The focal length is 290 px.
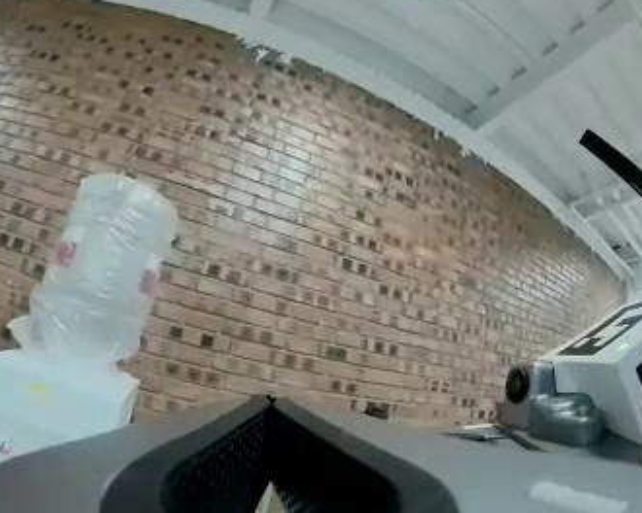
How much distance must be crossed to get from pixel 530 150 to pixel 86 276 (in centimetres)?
295.7

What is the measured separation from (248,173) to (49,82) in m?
0.95

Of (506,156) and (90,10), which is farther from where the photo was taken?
(506,156)

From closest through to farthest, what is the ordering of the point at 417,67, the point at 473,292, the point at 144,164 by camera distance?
the point at 144,164 < the point at 473,292 < the point at 417,67

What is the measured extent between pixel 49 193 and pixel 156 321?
1.961 ft

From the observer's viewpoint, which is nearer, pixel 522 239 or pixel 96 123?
pixel 96 123

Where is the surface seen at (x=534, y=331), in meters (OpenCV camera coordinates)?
(1.372, 0.461, 1.701)

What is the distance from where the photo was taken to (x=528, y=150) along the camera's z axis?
2203mm

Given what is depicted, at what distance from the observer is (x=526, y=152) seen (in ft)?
7.28

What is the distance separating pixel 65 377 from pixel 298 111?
1307mm

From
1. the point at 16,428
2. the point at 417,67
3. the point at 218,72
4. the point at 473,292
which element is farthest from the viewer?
the point at 417,67

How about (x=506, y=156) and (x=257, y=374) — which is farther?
(x=506, y=156)

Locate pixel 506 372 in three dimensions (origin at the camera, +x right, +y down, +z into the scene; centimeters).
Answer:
(105.4, 62.9, 149.4)

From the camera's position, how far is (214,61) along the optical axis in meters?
1.15

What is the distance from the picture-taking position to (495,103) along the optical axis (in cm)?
180.9

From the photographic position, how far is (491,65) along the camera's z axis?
5.351ft

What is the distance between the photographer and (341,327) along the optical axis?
109.9cm

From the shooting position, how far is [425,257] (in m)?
1.38

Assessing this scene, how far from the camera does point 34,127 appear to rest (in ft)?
2.41

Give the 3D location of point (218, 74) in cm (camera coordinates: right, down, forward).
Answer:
(-42.8, -82.2, 113.6)

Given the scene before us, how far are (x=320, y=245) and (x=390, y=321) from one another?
428 millimetres

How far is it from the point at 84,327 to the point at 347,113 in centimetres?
140.9

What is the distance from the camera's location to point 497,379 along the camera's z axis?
56.79 inches
